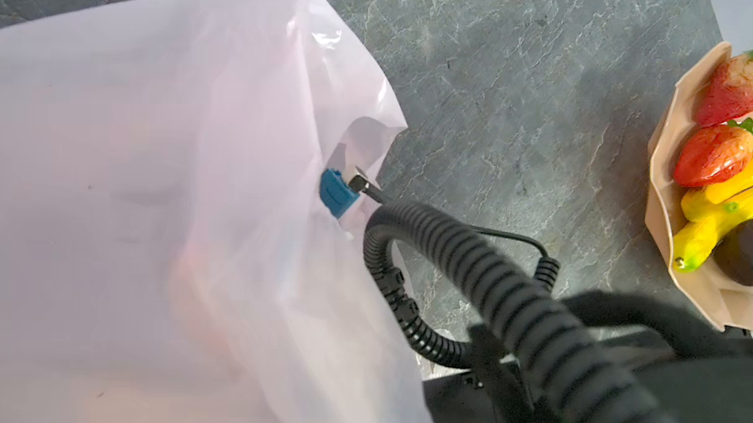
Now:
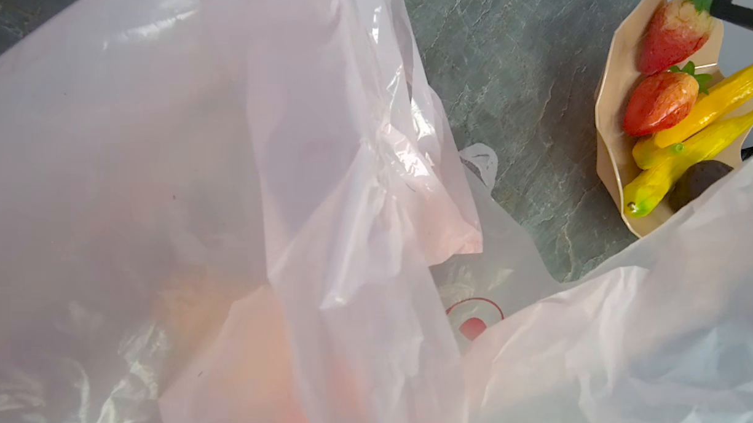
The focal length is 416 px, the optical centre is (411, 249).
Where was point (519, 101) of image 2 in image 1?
[571, 144]
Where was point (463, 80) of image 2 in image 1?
[519, 121]
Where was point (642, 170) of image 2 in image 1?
[689, 222]
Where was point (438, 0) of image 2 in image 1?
[501, 40]
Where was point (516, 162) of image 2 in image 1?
[564, 205]
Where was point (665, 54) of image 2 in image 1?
[724, 109]
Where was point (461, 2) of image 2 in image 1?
[523, 43]
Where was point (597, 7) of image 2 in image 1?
[655, 53]
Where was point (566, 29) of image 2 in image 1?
[623, 74]
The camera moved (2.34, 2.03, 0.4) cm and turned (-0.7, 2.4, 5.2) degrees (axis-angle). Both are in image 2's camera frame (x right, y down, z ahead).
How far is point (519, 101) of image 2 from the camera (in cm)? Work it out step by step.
Same point in image 1: (571, 144)
Lens distortion: small, but non-square pixels can throw off triangulation
Estimated depth ≈ 37.9 cm
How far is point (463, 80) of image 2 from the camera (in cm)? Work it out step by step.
Same point in image 1: (519, 121)
Lens distortion: small, but non-square pixels can throw off triangulation
Estimated depth ≈ 35.2 cm
